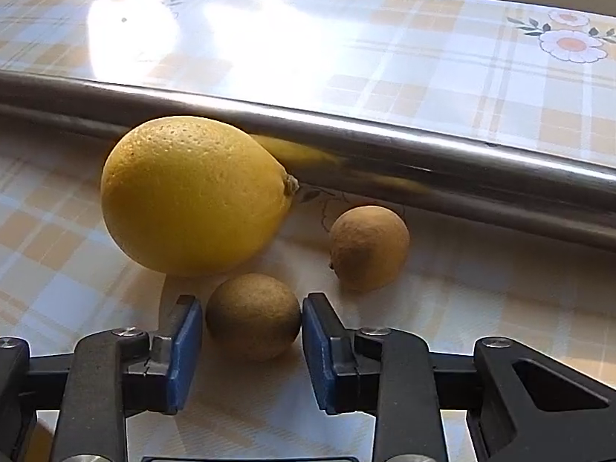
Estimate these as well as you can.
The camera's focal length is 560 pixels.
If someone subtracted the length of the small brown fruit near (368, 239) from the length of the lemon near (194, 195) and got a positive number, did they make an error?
No
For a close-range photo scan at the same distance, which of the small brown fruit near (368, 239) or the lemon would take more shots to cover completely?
The lemon
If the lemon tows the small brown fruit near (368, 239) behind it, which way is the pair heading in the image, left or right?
Left
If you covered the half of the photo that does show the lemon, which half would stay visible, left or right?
Right
